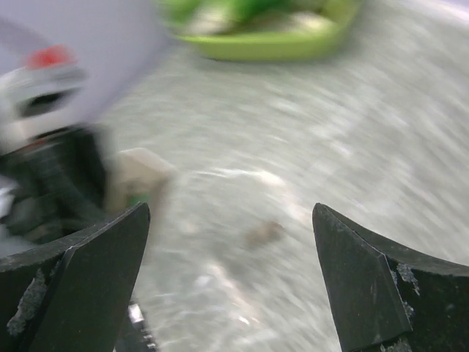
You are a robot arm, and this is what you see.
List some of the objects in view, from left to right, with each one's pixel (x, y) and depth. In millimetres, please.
1. beige box: [136, 174], 235 mm
2. green plastic basket: [263, 46], 529 mm

